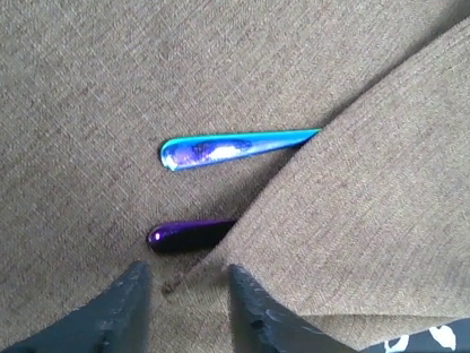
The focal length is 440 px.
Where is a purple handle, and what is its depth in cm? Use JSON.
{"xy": [186, 237], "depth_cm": 16.2}
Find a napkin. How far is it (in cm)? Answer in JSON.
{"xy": [5, 114], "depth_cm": 13.2}
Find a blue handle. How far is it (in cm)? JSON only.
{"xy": [229, 148], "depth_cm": 16.8}
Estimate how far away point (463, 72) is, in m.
0.22
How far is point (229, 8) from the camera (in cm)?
16.4
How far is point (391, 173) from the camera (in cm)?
20.6
